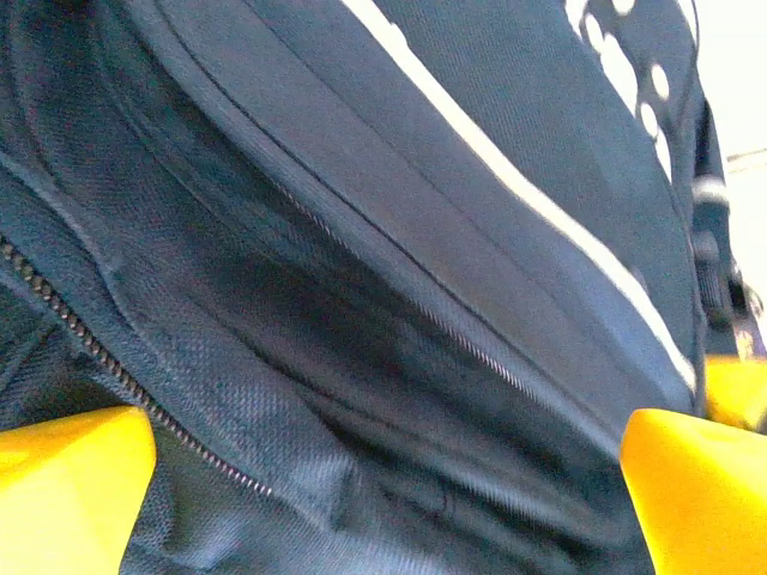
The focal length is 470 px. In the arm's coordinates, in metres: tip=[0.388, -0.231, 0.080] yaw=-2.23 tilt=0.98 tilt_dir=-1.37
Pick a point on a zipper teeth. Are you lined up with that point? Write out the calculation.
Zipper teeth: at (41, 286)
Where the gripper would land if lowered straight down: (353, 426)
Gap right in the picture ~ -0.058 m
Gap up in the picture ~ 0.026 m
Picture right, in the arm's axes = (cos(yaw), sin(yaw)) = (cos(-2.23), sin(-2.23)) = (-0.612, -0.790)
Picture up, in the arm's axes = (-sin(yaw), cos(yaw)) = (0.790, -0.612)
Move = gap right * picture right + gap up * picture up = -0.058 * (-0.612, -0.790) + 0.026 * (0.790, -0.612) = (0.056, 0.030) m
Target = tip + move = (0.388, -0.231) + (0.056, 0.030) = (0.444, -0.201) m
Length of the move = sqrt(0.056**2 + 0.030**2) = 0.064 m
Lined up (within 0.02 m)? 0.064 >= 0.02, so no
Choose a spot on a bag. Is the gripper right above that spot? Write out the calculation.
Bag: at (379, 260)
Where the gripper would land if lowered straight down: (353, 426)
Gap right in the picture ~ -0.004 m
Gap up in the picture ~ 0.035 m
Picture right, in the arm's axes = (cos(yaw), sin(yaw)) = (cos(-2.23), sin(-2.23)) = (-0.612, -0.790)
Picture up, in the arm's axes = (-sin(yaw), cos(yaw)) = (0.790, -0.612)
Move = gap right * picture right + gap up * picture up = -0.004 * (-0.612, -0.790) + 0.035 * (0.790, -0.612) = (0.030, -0.018) m
Target = tip + move = (0.388, -0.231) + (0.030, -0.018) = (0.418, -0.249) m
Length of the move = sqrt(0.030**2 + (-0.018)**2) = 0.035 m
Lined up (within 0.02 m)? 0.035 >= 0.02, so no
